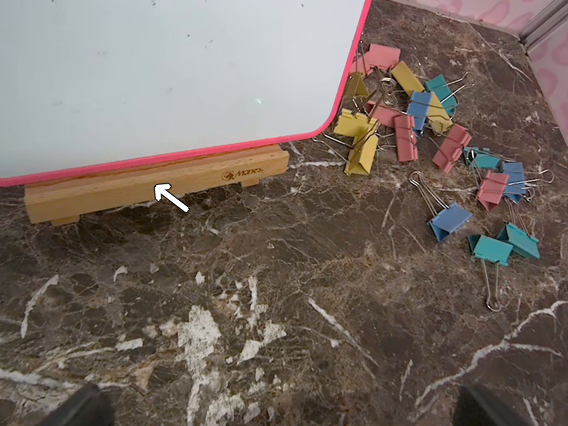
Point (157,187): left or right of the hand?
left

